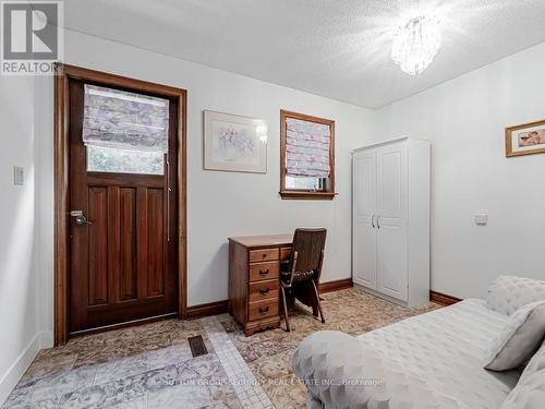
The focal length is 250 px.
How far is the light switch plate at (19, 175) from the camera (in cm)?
168.5
